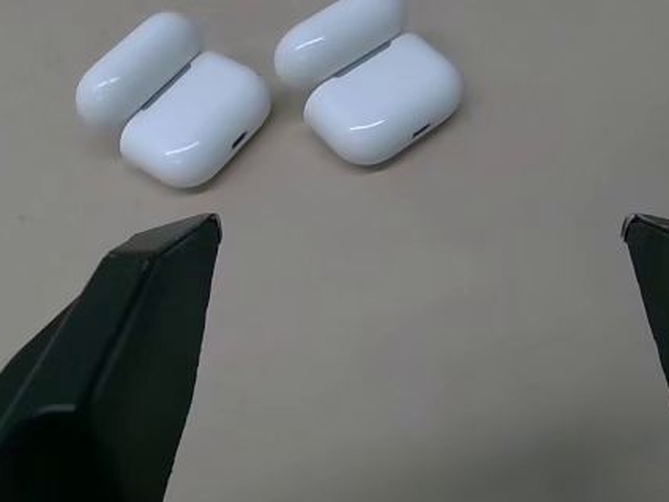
From the camera, how far is the spot at pixel (240,54) in centimeters? Round it. Tell me briefly.
Roughly 22 cm from the viewpoint.
Is the spot at pixel (134,171) or is the spot at pixel (95,5) the farther one from the camera? Answer in a sentence.
My answer is the spot at pixel (95,5).
What is the distance between the camera and the spot at pixel (281,8) in centimeters? Round it. Answer in a sentence.
It's about 23 cm away.
Estimate how far the spot at pixel (223,193) lies from the spot at pixel (95,5) in the physical scene. Use centimeters. Round it. Answer in a sentence.
It comes to 11 cm.
What's the camera depth reading for the spot at pixel (445,187) in centimeters? Round it. Answer in a sentence.
The depth is 19 cm.
Does the spot at pixel (223,193) sit beyond the 10 cm mark from the camera? Answer yes or no.
yes
What distance separates the spot at pixel (240,54) from the spot at pixel (134,171) in centimeters? Round it. Tell me briefly.
About 6 cm, straight-line.
Find the distance between the spot at pixel (237,92) and the camera. Use centimeters. Round it. Answer in a sentence.
Its depth is about 20 cm.
